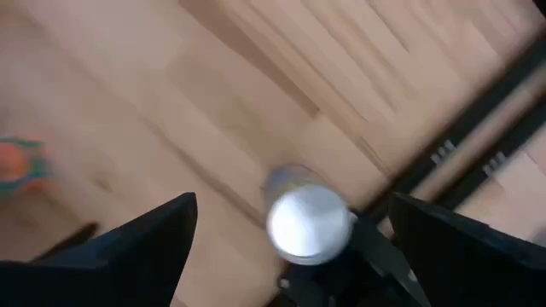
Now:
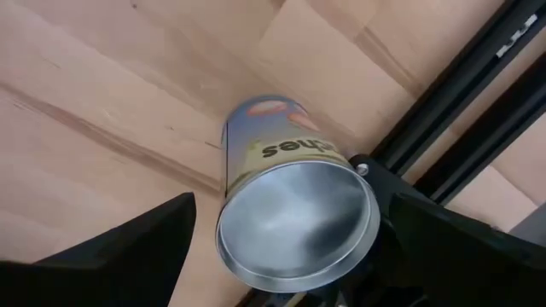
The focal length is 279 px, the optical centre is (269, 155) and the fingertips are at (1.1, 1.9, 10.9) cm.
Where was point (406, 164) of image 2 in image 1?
[384, 219]
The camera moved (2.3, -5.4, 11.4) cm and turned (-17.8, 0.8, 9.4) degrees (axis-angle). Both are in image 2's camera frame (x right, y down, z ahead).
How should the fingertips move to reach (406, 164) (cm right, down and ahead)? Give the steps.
Same point in image 1: (384, 219)
Lens distortion: small
Corrected for the turn = (384, 219) rotated by (17.8, -0.8, -9.4) degrees = (380, 113)
Disparity in y = 113 − 164 = -51 px
Pixels from centre = 113 − 155 = -42 px
Depth = (focal length × move down − pixels from centre × move ahead) ÷ disparity = (279 × (-5.4) − (-42) × 11.4) ÷ (-51) = (-1506.6 − (-478.8)) ÷ (-51) = -1027.8 ÷ (-51) = 20.2 cm
Right of the camera = (x − centre x) × depth ÷ focal length = (406 − 269) × 20.2 ÷ 279 = 9.9 cm
Down from the camera = (y − centre y) × depth ÷ focal length = (164 − 155) × 20.2 ÷ 279 = 0.7 cm
Offset = (right, down, depth) − fingertips = (9.9, 0.7, 20.2) − (1.1, 1.9, 10.9) = (8.8, -1.2, 9.3) cm
Between the fingers? no
